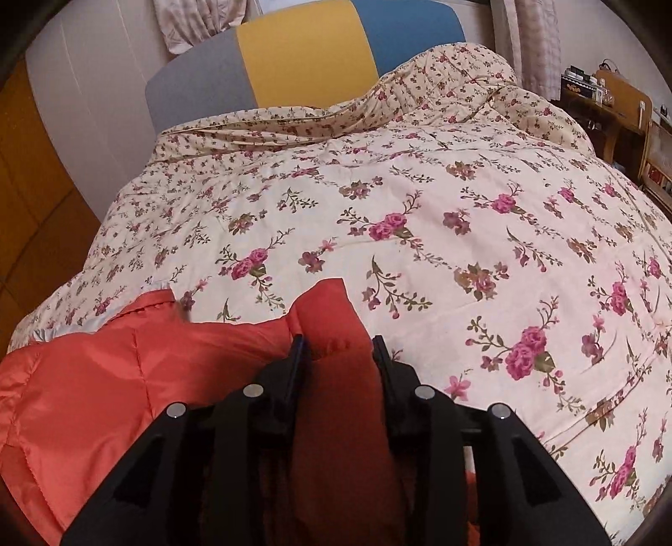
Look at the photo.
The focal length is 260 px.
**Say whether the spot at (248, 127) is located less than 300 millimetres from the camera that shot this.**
No

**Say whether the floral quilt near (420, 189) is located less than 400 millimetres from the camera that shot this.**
Yes

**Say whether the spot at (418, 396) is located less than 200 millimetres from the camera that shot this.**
Yes

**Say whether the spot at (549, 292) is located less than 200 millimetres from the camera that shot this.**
Yes

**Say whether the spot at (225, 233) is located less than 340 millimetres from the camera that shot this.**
Yes

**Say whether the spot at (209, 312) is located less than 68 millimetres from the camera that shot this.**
No

